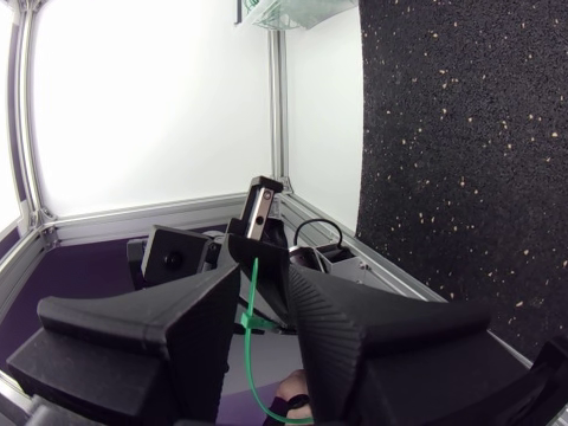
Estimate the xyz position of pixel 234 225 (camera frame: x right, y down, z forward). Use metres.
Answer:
(-0.037, 0.009, 0.200)

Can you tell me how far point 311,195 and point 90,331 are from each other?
25.59 inches

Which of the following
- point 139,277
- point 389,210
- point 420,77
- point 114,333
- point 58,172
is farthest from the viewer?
point 58,172

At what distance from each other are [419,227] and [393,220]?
0.06m

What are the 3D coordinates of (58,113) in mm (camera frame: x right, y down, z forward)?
(-614, -267, 505)

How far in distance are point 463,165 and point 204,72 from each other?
2.156ft

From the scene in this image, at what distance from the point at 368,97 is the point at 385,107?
0.137 feet

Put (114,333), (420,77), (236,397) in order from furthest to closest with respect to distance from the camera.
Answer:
(236,397), (420,77), (114,333)

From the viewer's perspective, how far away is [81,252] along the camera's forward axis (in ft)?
7.41

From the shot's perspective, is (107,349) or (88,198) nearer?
(107,349)

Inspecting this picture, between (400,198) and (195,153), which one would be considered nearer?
(400,198)

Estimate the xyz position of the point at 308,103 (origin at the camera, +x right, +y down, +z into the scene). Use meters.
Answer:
(0.061, -0.262, 0.608)

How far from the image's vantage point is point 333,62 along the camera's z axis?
1.571ft

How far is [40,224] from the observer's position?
52.3 cm

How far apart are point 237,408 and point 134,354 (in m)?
1.51

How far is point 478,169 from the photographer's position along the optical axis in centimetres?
24.7

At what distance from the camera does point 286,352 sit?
156.4cm

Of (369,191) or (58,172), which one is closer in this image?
(369,191)

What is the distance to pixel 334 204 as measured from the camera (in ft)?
1.91

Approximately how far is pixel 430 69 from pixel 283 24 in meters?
0.36

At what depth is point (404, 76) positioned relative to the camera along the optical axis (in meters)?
0.32

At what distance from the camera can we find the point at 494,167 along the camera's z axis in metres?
0.23

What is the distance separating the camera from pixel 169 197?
2.357 ft
